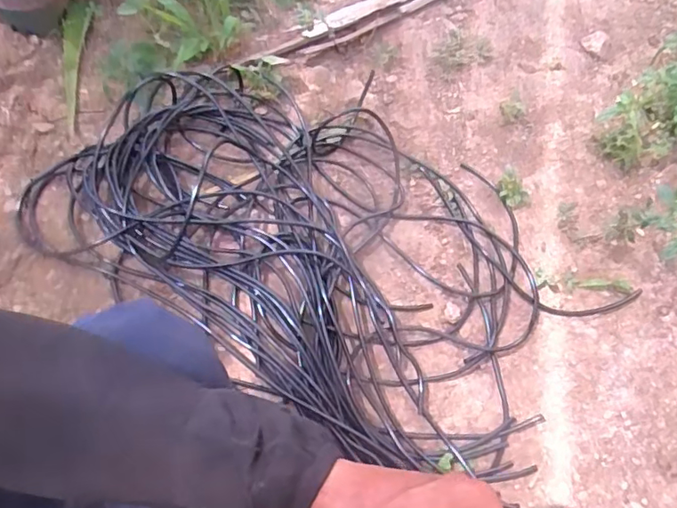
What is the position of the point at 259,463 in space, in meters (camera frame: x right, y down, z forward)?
(-0.036, 0.095, 0.246)

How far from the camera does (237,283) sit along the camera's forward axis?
0.712m

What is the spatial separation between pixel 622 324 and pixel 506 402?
0.202m

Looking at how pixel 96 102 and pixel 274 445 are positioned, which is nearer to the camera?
pixel 274 445

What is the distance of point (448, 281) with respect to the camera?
76.2cm

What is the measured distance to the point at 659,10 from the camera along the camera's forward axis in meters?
1.028

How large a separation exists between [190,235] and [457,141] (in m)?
0.442

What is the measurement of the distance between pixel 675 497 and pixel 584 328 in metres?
0.224

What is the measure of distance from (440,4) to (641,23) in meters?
0.372

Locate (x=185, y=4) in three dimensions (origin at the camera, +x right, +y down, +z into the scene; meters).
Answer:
(-0.240, -0.390, 0.872)

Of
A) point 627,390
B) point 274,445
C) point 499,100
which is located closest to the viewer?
point 274,445

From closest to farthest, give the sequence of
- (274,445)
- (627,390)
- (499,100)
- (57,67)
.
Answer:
1. (274,445)
2. (627,390)
3. (57,67)
4. (499,100)

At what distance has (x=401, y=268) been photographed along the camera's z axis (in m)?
0.759

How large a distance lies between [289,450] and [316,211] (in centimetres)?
54.4

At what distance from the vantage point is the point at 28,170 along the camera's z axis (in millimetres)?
776

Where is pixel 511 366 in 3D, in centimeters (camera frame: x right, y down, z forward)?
(23.0, 14.9, 71.9)

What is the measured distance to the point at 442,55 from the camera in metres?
0.933

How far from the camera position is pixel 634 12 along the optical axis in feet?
3.337

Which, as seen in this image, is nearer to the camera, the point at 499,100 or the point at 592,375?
the point at 592,375

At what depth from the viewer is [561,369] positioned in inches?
27.91

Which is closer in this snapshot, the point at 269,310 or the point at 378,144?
the point at 269,310

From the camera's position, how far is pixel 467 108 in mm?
903

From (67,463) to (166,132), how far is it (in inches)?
23.94
